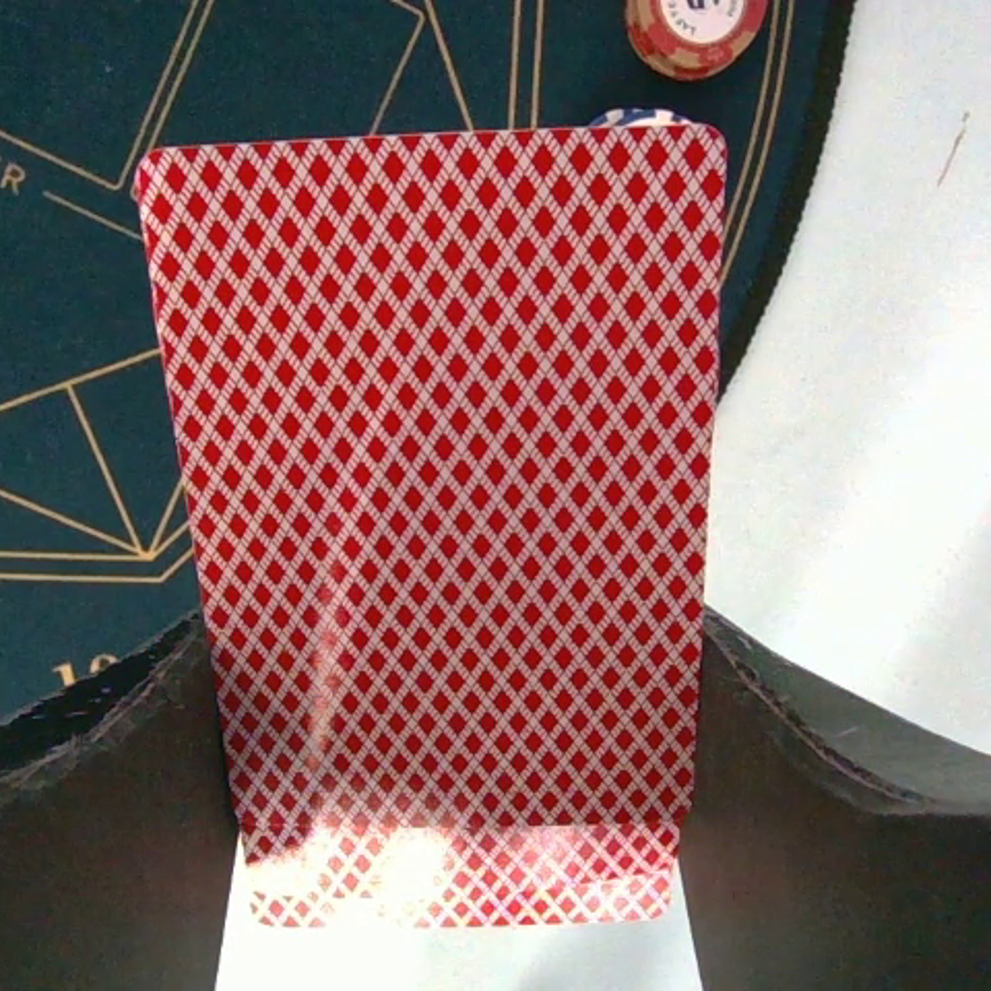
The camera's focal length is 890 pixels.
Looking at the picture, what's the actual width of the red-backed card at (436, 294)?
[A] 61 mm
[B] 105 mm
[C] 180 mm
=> A
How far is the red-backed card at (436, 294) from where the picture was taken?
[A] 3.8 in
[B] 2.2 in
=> A
